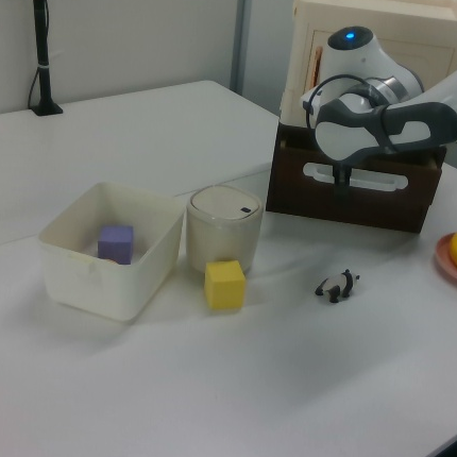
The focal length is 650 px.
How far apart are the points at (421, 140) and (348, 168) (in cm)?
32.9
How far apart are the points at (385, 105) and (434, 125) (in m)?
0.147
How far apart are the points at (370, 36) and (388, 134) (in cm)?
19.5
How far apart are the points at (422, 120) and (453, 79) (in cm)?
6.1
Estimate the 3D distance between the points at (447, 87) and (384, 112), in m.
0.094
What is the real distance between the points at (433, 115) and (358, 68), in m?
0.214
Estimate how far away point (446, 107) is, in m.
0.790
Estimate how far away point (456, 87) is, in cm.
78.7
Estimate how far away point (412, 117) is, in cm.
82.6
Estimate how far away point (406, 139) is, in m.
0.853
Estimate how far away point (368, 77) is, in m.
0.981
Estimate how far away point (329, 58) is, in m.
0.990
